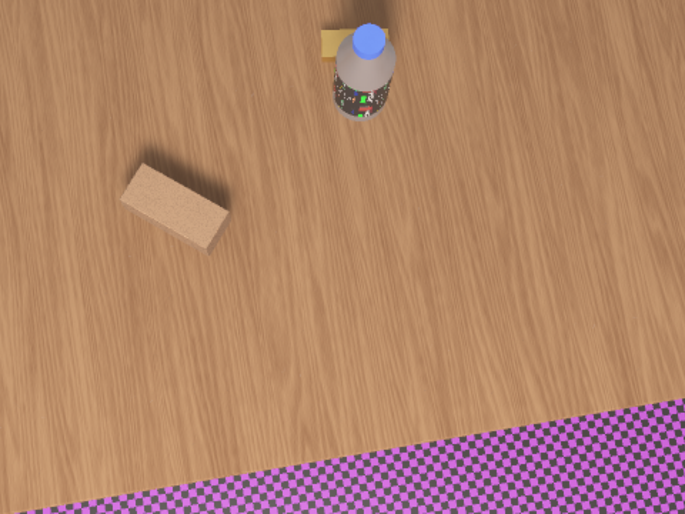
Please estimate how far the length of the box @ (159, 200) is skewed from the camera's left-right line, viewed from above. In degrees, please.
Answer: 29 deg
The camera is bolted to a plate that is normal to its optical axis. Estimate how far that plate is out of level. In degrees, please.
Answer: 12 deg
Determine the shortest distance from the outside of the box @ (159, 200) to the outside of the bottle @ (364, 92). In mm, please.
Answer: 162mm
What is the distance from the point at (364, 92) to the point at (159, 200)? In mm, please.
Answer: 230mm
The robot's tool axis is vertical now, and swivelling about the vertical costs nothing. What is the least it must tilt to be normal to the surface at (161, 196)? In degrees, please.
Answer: 0 deg
